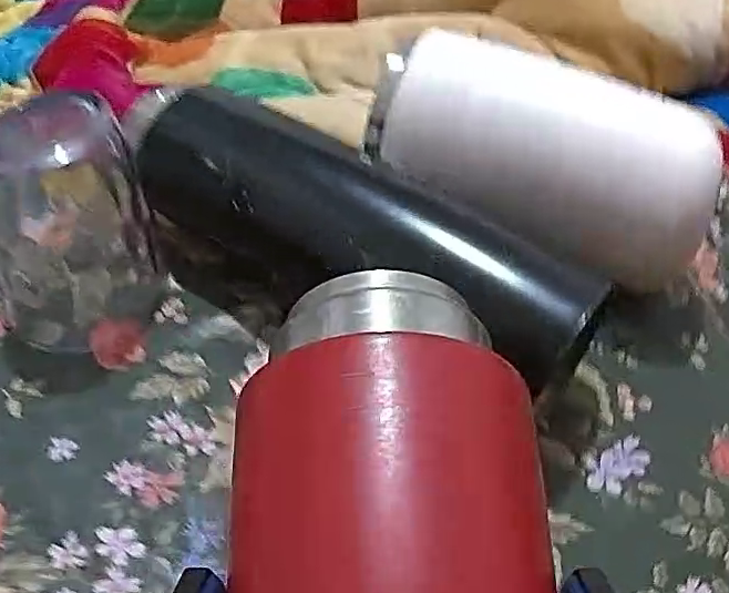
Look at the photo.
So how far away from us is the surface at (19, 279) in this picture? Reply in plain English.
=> Looking through the camera, the surface at (19, 279) is about 0.228 m away.
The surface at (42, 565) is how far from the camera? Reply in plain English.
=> The surface at (42, 565) appears at a camera distance of 0.189 m.
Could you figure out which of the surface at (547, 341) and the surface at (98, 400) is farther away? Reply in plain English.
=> Of the pair the surface at (547, 341) and the surface at (98, 400), the one farther out is the surface at (98, 400).
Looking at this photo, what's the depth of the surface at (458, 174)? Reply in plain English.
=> In camera coordinates, the surface at (458, 174) has a depth of 0.257 m.
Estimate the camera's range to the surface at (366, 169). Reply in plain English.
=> The surface at (366, 169) has a depth from the camera of 0.239 m.
